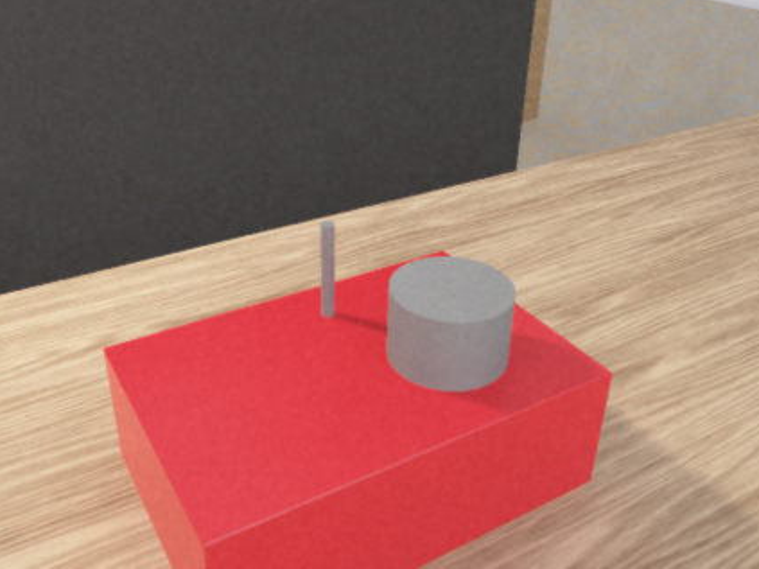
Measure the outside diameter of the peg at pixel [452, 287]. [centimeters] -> 4.2
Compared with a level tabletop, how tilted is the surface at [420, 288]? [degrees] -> 0
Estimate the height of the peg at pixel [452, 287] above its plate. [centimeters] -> 2.7
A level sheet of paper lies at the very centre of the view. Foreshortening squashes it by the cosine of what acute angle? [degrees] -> 59
